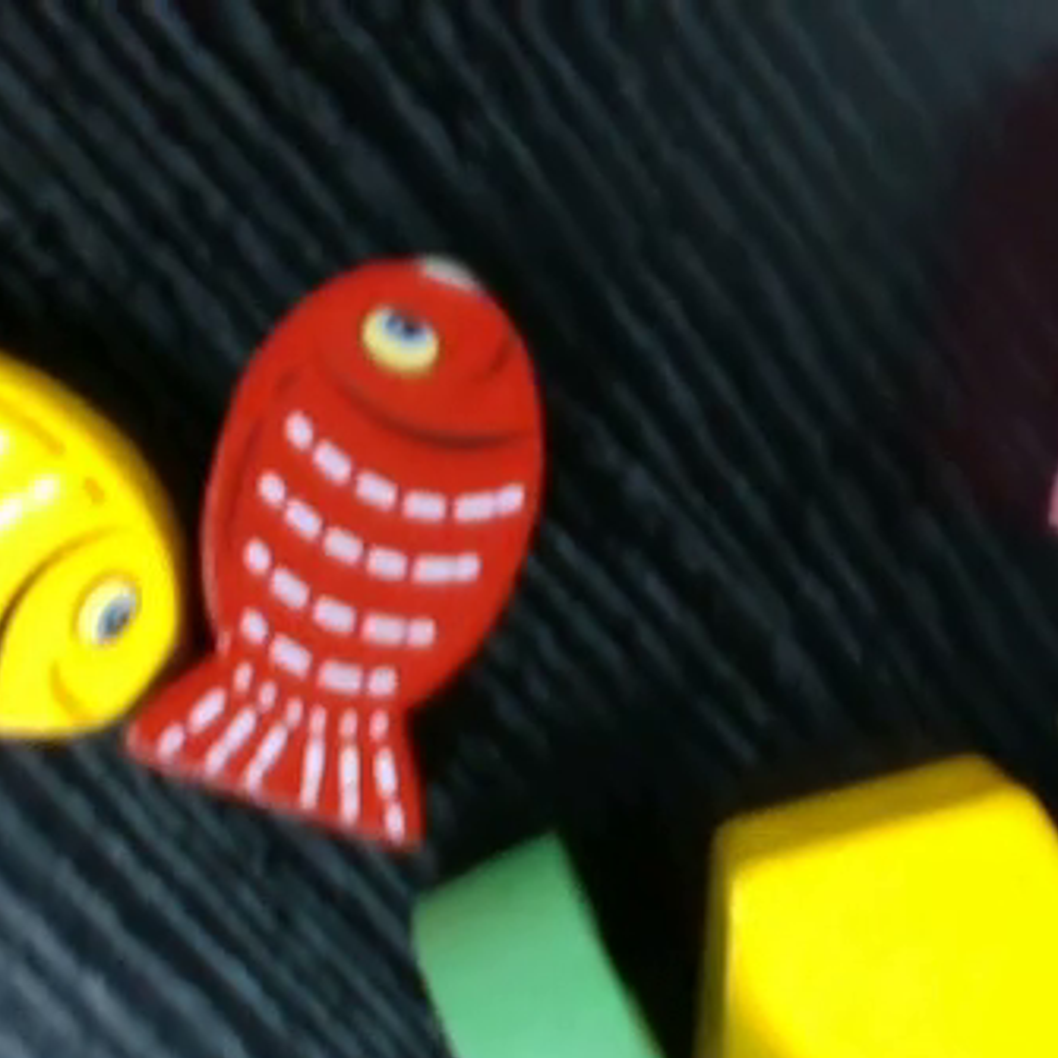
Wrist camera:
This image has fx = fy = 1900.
Input: Determine the physical width of the red fish at pixel 345,554.
Output: About 2 centimetres
Input: Kindly provide the distance between the yellow pentagon at pixel 904,996 and the red fish at pixel 345,554.
Output: About 5 centimetres
Input: If you measured the red fish at pixel 345,554 with a tape, what would you get along its longest side?
Output: About 4 centimetres
